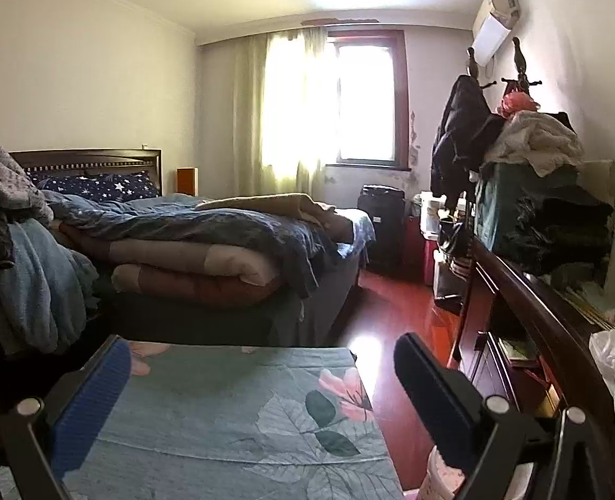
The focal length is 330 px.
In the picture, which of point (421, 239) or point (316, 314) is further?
point (421, 239)

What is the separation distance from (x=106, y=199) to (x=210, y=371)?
198.0 centimetres

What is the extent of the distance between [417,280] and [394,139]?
1.44m

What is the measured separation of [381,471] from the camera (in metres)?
0.36

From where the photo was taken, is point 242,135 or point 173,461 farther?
point 242,135

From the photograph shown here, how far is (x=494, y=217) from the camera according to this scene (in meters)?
1.09

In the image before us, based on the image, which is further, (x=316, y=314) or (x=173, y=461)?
(x=316, y=314)

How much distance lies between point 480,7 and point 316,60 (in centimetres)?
183.0

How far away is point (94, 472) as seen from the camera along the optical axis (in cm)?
28.6

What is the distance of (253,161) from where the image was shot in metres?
3.44

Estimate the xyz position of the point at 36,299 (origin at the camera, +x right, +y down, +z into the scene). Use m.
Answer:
(-0.675, 0.133, 0.607)

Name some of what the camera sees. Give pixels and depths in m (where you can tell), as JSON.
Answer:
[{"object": "pale pink bin", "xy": [438, 490], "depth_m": 0.402}, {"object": "dark wooden dresser", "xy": [544, 315]}]

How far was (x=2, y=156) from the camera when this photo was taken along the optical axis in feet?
1.86

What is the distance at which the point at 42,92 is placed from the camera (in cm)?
158.7

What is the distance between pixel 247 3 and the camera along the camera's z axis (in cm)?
259.8

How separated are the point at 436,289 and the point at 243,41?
3.33 meters

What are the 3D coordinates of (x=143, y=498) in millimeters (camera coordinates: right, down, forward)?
(-186, 308, 272)

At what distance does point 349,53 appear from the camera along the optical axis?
9.888 ft
